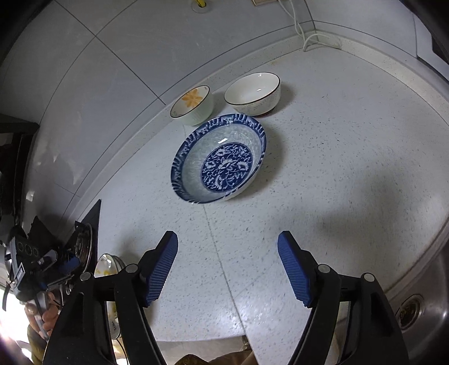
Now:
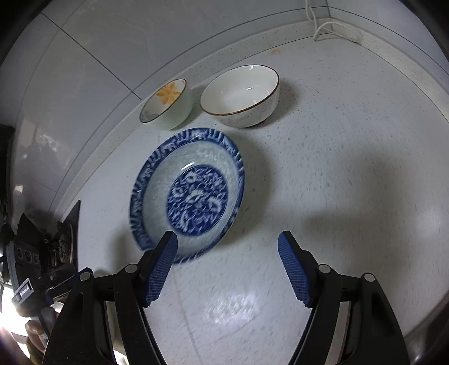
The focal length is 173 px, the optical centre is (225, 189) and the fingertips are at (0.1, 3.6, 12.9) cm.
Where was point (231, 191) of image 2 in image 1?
[255, 154]
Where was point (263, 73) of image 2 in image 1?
[267, 78]
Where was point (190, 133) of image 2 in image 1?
[220, 119]
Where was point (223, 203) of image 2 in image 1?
[249, 163]
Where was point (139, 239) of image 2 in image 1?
[182, 195]
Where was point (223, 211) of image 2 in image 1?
[250, 168]
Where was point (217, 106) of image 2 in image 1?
[237, 101]
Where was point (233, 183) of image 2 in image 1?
[256, 148]
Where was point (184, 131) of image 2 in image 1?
[214, 119]
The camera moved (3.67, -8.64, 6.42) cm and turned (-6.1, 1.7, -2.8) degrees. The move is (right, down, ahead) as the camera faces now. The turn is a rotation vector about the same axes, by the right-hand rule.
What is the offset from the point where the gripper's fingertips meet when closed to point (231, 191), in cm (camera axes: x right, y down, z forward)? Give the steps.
Match in image 1: (255, 154)
Lens distortion: small
With the camera's turn undone = (255, 154) rotated by (6.1, -1.7, 2.8) degrees = (253, 136)
Parallax in y = 136 - 191 = -55 px
Pixels from centre = 136 - 189 = -53 px
Depth = (focal length * move down - pixels from centre * move ahead) / parallax = (173 * (-8.64) - (-53) * 6.42) / (-55) = (-1494.72 - (-340.26)) / (-55) = -1154.46 / (-55) = 21.0 cm
Right of the camera = (x - centre x) * depth / focal length = (231 - 225) * 21.0 / 173 = 0.7 cm
Down from the camera = (y - centre y) * depth / focal length = (191 - 189) * 21.0 / 173 = 0.2 cm
Offset = (right, down, depth) - fingertips = (0.7, 0.2, 21.0) - (0.1, 3.6, 12.9) = (0.6, -3.4, 8.1) cm
Between the fingers? no
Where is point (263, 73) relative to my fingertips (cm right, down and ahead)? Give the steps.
Match in image 1: (267, 78)
Lens distortion: too large to triangulate
Estimated depth: about 22.3 cm
Right of the camera: about 6.0 cm
Down from the camera: about -18.2 cm
Offset = (right, down, depth) - fingertips = (6.0, -18.2, 22.3) - (0.1, 3.6, 12.9) = (5.9, -21.8, 9.4) cm
Between the fingers? no
